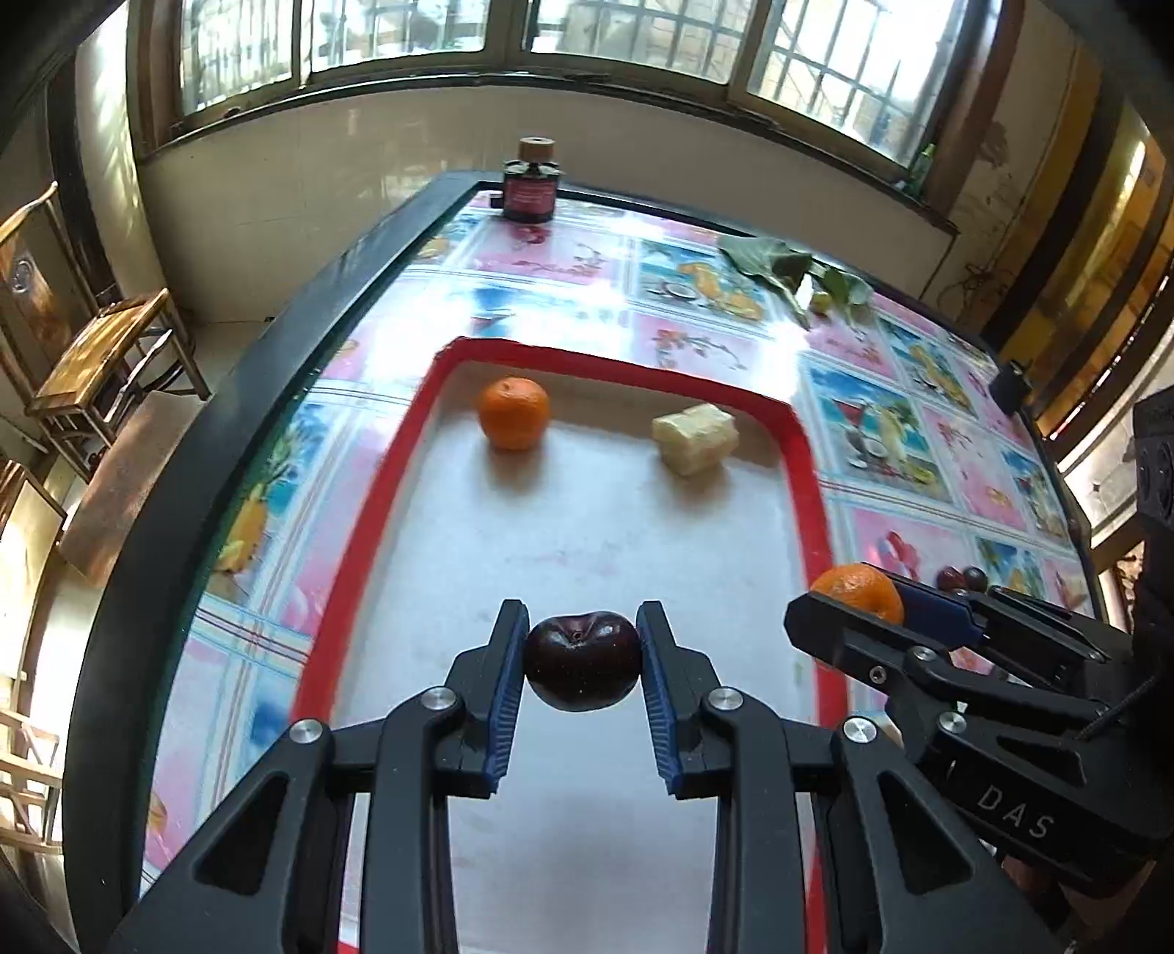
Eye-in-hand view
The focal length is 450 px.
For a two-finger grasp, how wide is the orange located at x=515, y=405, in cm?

3.3

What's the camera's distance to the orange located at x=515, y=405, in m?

0.203

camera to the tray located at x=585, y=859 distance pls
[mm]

128

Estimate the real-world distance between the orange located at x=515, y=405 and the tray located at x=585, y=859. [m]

0.195

